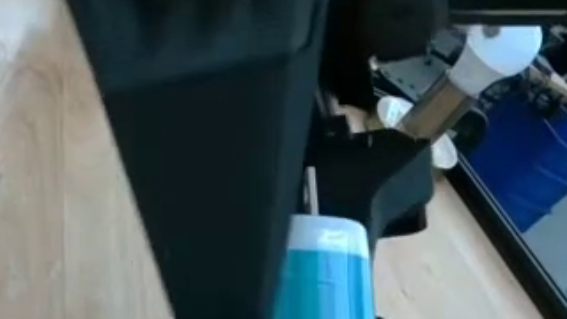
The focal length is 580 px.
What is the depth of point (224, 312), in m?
0.07
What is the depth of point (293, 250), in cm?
9.0
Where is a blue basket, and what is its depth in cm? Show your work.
Pixel: (534, 158)
Edge pixels: (491, 111), (565, 195)
Size in pixels = √((565 − 491)² + (195 − 111)²) = 112 px
Real size ≈ 56.9 cm
Distance = focal length × real size / size in pixels = 580 × 56.9 / 112 = 294.7 cm
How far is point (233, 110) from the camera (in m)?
0.07
